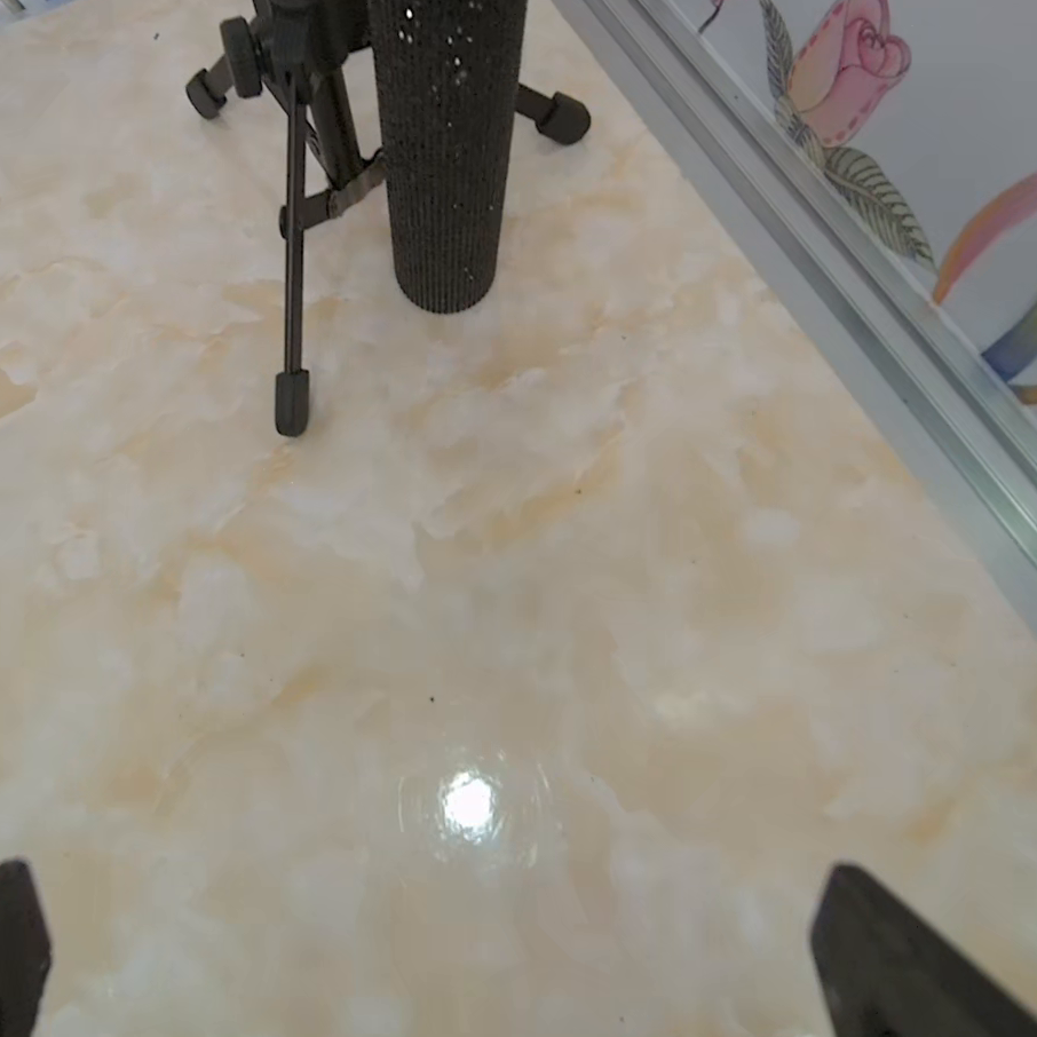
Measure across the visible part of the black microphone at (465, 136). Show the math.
Real span ≈ 3.8 cm
Edges: (381, 136), (512, 136)
Span in pixels = 512 - 381 = 131 px
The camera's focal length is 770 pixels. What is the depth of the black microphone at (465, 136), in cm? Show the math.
Distance = focal length · real span / span in pixels = 770 · 3.8 / 131 = 22.3 cm
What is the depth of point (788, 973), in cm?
20.2
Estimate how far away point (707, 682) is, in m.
0.23
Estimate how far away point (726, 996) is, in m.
0.20
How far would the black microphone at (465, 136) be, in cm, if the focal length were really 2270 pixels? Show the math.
Distance = focal length · real span / span in pixels = 2270 · 3.8 / 131 = 65.8 cm
